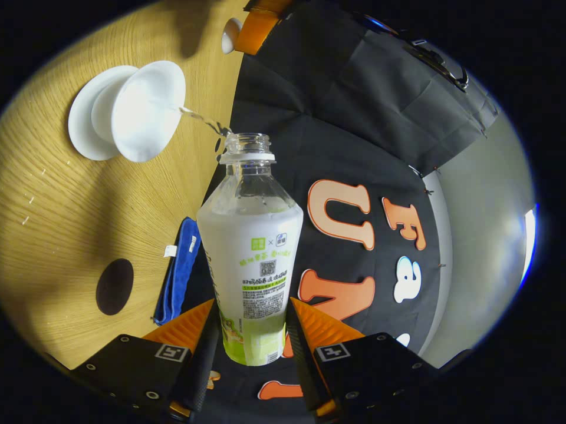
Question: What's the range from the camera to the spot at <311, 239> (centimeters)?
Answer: The spot at <311, 239> sits about 54.8 cm away.

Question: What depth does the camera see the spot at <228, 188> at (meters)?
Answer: Maybe 0.088 m.

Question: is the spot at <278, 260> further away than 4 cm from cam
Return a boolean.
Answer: true

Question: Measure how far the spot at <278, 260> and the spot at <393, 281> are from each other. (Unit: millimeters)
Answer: Estimated: 704 mm.

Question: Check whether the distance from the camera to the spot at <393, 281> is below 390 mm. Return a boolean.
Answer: false

